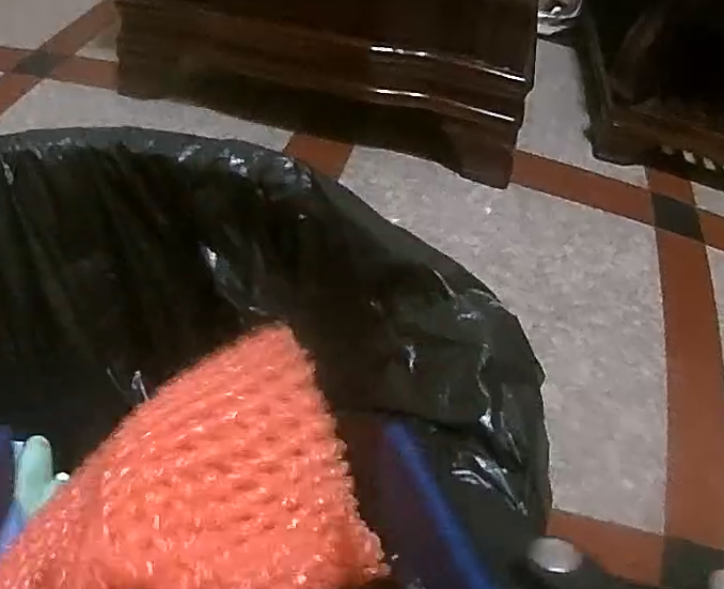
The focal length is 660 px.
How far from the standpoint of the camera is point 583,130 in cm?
137.3

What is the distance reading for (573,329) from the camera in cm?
96.4

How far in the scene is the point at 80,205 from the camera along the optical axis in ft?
0.939

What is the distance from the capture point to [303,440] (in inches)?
7.15

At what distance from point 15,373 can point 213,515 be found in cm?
19.8

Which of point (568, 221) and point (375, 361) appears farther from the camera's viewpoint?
point (568, 221)

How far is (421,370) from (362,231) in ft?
0.204

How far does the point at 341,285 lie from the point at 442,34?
901 millimetres

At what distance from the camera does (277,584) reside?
14.7 cm

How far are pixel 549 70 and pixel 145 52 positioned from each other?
993mm

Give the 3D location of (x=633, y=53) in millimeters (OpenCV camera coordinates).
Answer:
(560, -448, 1157)

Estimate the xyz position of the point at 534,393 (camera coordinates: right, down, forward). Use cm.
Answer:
(5.3, 2.9, 19.1)

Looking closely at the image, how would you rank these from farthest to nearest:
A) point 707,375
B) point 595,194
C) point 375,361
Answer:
point 595,194 > point 707,375 > point 375,361

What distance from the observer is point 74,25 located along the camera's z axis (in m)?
1.497

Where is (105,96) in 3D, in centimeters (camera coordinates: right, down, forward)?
(-53.1, -42.0, 126.3)

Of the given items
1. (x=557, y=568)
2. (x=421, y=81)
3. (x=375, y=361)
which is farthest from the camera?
(x=421, y=81)

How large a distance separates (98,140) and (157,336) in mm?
101

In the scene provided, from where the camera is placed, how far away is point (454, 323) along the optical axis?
7.96 inches

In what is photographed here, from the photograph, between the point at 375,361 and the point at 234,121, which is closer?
the point at 375,361

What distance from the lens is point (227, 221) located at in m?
0.282

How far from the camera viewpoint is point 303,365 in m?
0.212

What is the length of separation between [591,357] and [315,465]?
0.837m

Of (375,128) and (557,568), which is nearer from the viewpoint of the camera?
(557,568)
